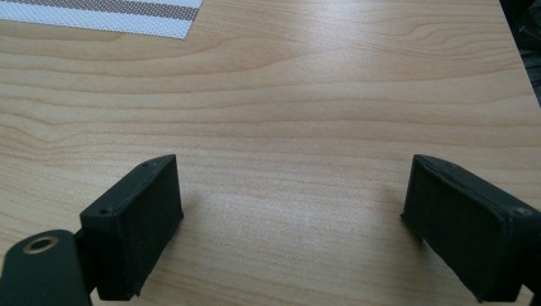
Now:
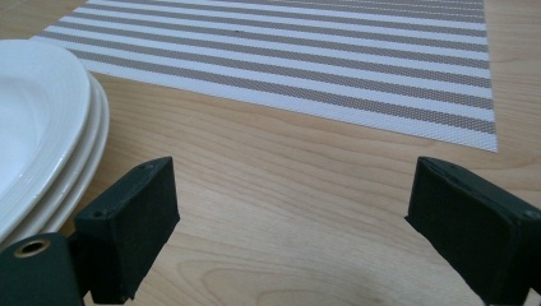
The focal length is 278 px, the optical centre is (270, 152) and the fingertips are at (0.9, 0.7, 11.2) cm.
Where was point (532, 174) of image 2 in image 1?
[211, 57]
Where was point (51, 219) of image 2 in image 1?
out of view
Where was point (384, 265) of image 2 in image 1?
out of view
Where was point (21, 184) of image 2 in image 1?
out of view
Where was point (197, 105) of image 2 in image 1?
out of view
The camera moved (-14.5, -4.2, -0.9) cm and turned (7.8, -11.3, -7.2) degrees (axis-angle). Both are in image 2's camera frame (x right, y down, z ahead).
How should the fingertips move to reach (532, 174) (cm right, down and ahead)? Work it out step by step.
In image 1: (211, 57)
Lens distortion: small
With the camera's turn undone = (211, 57) rotated by (-7.8, 11.3, 7.2) degrees = (277, 96)
Disparity in x = 277 - 532 = -255 px
Pixels from centre = 277 - 270 = 7 px
Depth = (focal length × move right - pixels from centre × move ahead) / disparity = (278 × (-14.5) - 7 × (-0.9)) / (-255) = (-4031 - (-6.3)) / (-255) = -4024.7 / (-255) = 15.8 cm
Right of the camera ≈ 15.1 cm
Down from the camera ≈ 1.2 cm
Offset = (right, down, depth) - fingertips = (15.1, 1.2, 15.8) - (0.9, 0.7, 11.2) = (14.2, 0.5, 4.6) cm
Is that point where the fingertips would close? no
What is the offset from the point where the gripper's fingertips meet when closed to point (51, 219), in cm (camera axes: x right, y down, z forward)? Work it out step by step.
In image 1: out of view, so can't triangulate
Depth ≈ 12.3 cm
Right of the camera = (x - centre x) × depth / focal length = (51 - 270) × 12.3 / 278 = -9.7 cm
Down from the camera = (y - centre y) × depth / focal length = (219 - 152) × 12.3 / 278 = 3.0 cm
Offset = (right, down, depth) - fingertips = (-9.7, 3.0, 12.3) - (0.9, 0.7, 11.2) = (-10.6, 2.3, 1.1) cm
Is that point where the fingertips would close? no
